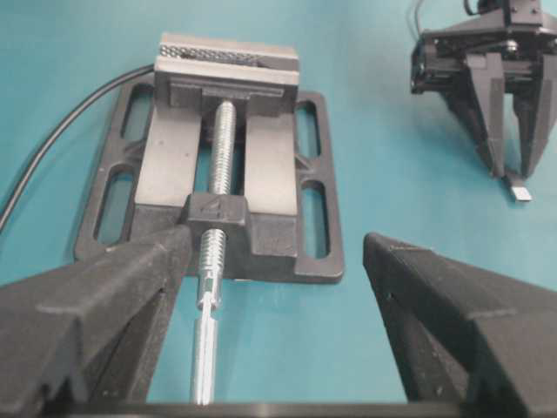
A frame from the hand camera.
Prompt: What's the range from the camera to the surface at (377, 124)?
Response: Somewhere near 46.5 centimetres.

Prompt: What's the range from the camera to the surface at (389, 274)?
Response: Somewhere near 14.3 centimetres.

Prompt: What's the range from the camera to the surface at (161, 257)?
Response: Somewhere near 13.2 centimetres.

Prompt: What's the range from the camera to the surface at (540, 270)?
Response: Somewhere near 38.2 centimetres.

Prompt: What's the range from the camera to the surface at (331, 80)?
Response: Somewhere near 49.8 centimetres.

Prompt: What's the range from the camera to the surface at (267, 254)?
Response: Somewhere near 32.7 centimetres.

